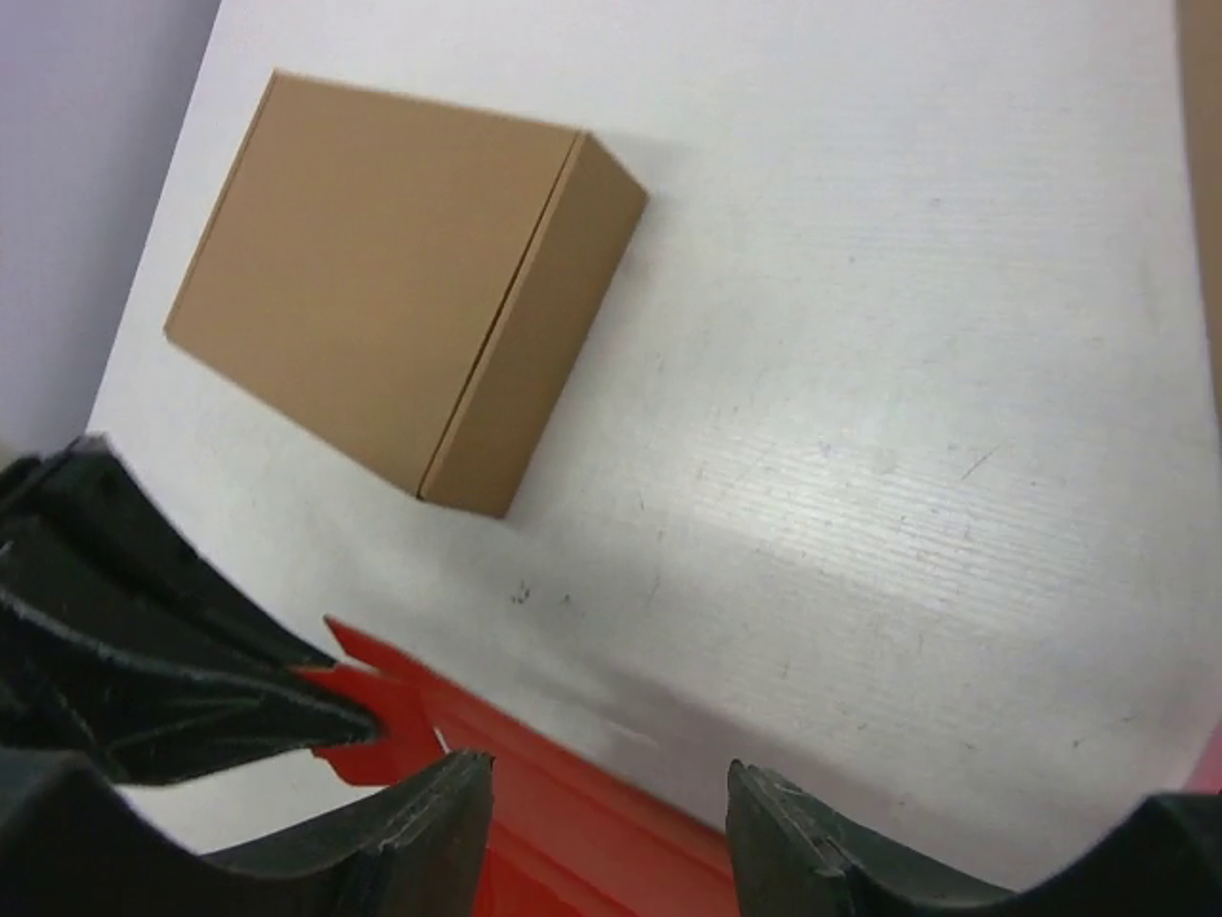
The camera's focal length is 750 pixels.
Not the length, the width: how wide is the brown box at x=405, y=262? Tell me briefly.

Just about 17.3cm.

